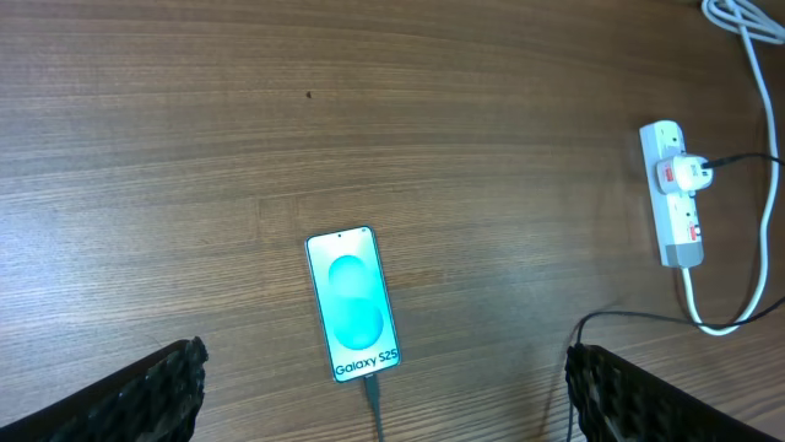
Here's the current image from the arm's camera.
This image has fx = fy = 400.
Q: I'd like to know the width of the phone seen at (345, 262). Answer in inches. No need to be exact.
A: 3in
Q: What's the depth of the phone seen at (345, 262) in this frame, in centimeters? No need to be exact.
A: 40cm
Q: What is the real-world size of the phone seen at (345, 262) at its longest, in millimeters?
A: 143mm
